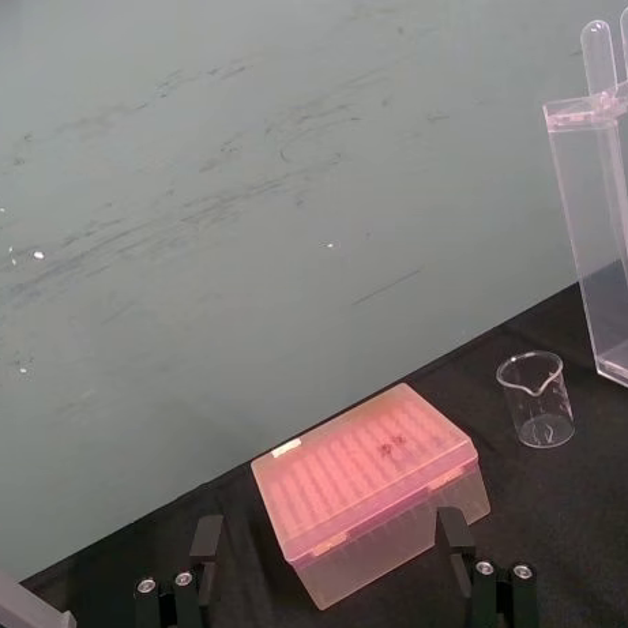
<question>Quick check: width of the pink tip box @ x=365, y=480?</question>
<answer>4.6 inches</answer>
